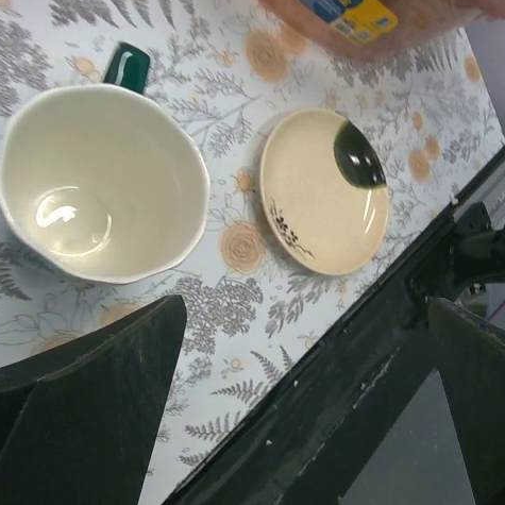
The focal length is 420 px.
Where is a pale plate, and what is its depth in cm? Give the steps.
Position in the image: (329, 219)
Endpoints: (296, 112), (350, 271)
Span in the image = √((350 − 296)² + (271 − 112)²) = 168 px
True span ≈ 14.9 cm
Distance = focal length × true span ÷ span in the image = 420 × 14.9 ÷ 168 = 37.2 cm
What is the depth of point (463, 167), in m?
0.553
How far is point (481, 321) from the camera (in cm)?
11.5
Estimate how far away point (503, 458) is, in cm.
9.3
